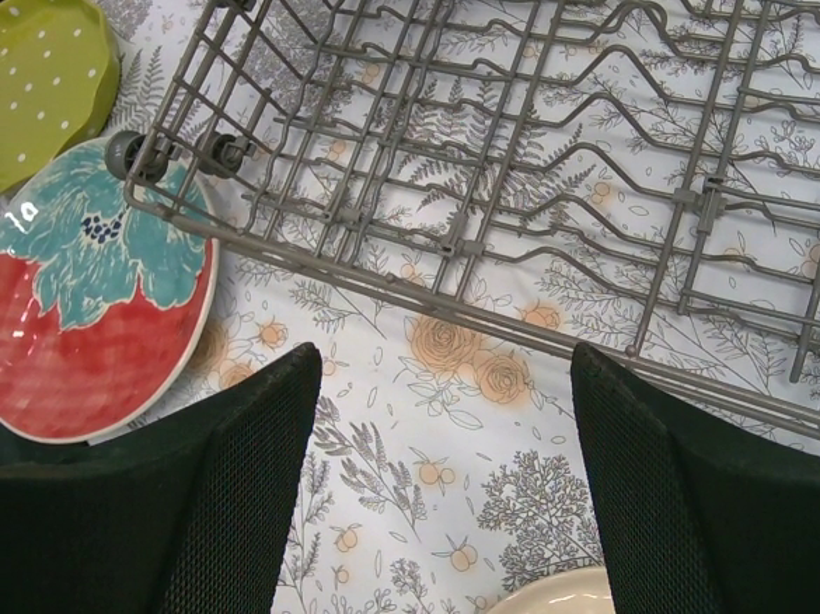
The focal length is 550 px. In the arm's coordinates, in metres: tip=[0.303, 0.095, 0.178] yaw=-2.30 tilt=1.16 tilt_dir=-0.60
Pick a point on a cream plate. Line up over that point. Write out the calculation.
Cream plate: pixel (581, 592)
Spot straight below the gripper: (528, 395)
Error right in the image ≈ 0.024 m
Error up in the image ≈ -0.096 m
Image right, in the arm's axes = (cos(yaw), sin(yaw)) = (cos(-2.30), sin(-2.30)) = (-0.666, -0.746)
Image up, in the arm's axes = (-sin(yaw), cos(yaw)) = (0.746, -0.666)
Move = error right · image right + error up · image up = 0.024 · (-0.666, -0.746) + (-0.096) · (0.746, -0.666) = (-0.088, 0.046) m
New position = tip + move = (0.303, 0.095) + (-0.088, 0.046) = (0.215, 0.141) m
Distance to move = √((-0.088)² + 0.046²) = 0.099 m
Lined up already (within 0.02 m)? 0.099 ≥ 0.02, so no
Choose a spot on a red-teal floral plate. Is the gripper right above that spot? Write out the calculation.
Red-teal floral plate: pixel (107, 288)
Spot straight below the gripper: (528, 395)
Error right in the image ≈ -0.298 m
Error up in the image ≈ 0.078 m
Image right, in the arm's axes = (cos(yaw), sin(yaw)) = (cos(-2.30), sin(-2.30)) = (-0.666, -0.746)
Image up, in the arm's axes = (-sin(yaw), cos(yaw)) = (0.746, -0.666)
Move = error right · image right + error up · image up = -0.298 · (-0.666, -0.746) + 0.078 · (0.746, -0.666) = (0.257, 0.170) m
New position = tip + move = (0.303, 0.095) + (0.257, 0.170) = (0.560, 0.265) m
Distance to move = √(0.257² + 0.170²) = 0.308 m
Lined up (within 0.02 m)? 0.308 ≥ 0.02, so no
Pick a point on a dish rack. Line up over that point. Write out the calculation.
Dish rack: pixel (614, 129)
Spot straight below the gripper: (528, 395)
Error right in the image ≈ 0.056 m
Error up in the image ≈ 0.152 m
Image right, in the arm's axes = (cos(yaw), sin(yaw)) = (cos(-2.30), sin(-2.30)) = (-0.666, -0.746)
Image up, in the arm's axes = (-sin(yaw), cos(yaw)) = (0.746, -0.666)
Move = error right · image right + error up · image up = 0.056 · (-0.666, -0.746) + 0.152 · (0.746, -0.666) = (0.076, -0.143) m
New position = tip + move = (0.303, 0.095) + (0.076, -0.143) = (0.379, -0.048) m
Distance to move = √(0.076² + (-0.143)²) = 0.162 m
Lined up already (within 0.02 m)? 0.162 ≥ 0.02, so no
